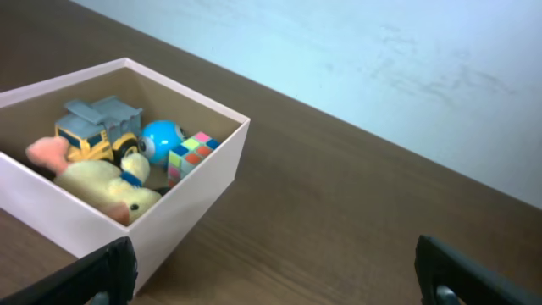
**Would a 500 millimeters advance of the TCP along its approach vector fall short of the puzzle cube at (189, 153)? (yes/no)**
no

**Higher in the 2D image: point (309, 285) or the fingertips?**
the fingertips

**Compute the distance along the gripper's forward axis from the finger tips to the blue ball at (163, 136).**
about 235 millimeters

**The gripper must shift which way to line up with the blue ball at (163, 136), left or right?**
left

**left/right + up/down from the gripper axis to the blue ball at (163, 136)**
129 millimeters to the left and 50 millimeters down

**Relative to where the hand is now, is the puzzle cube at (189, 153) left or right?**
left

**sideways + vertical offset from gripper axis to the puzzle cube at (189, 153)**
92 millimeters to the left and 61 millimeters down

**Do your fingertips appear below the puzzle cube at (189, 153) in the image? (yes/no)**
yes

